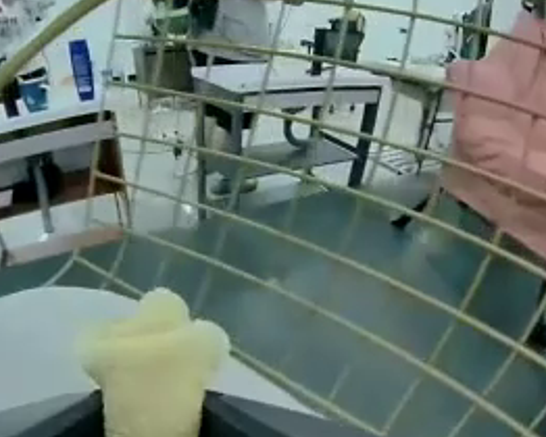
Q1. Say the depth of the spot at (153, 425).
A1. 3.3 inches

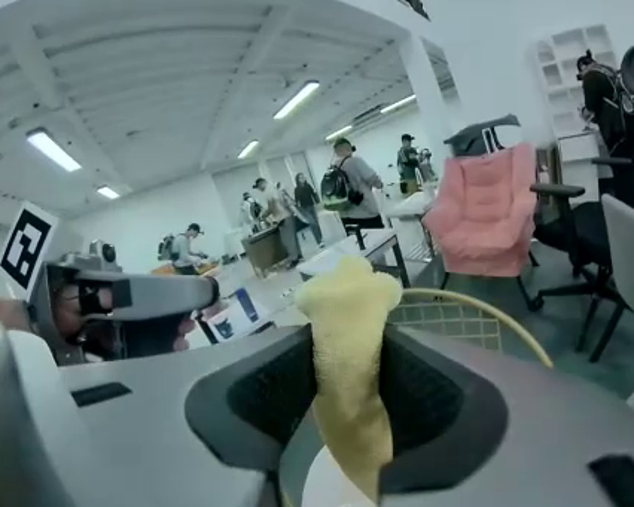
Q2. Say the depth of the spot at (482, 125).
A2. 55.3 inches

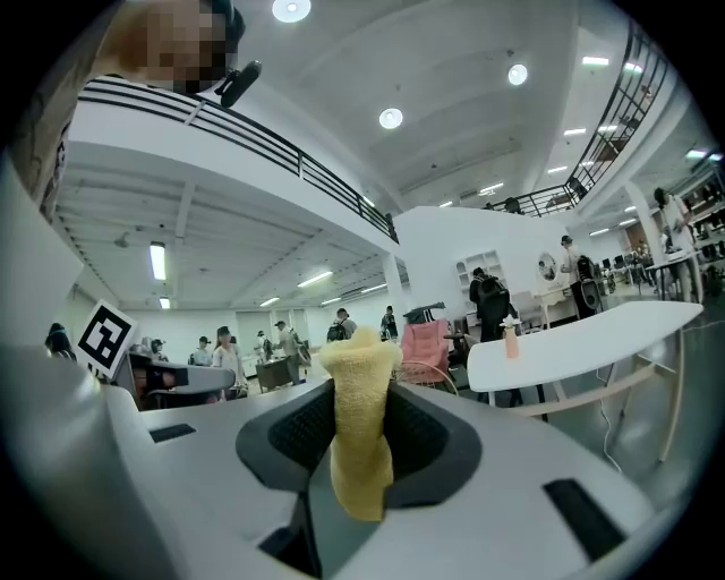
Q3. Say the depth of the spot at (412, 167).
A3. 212.1 inches

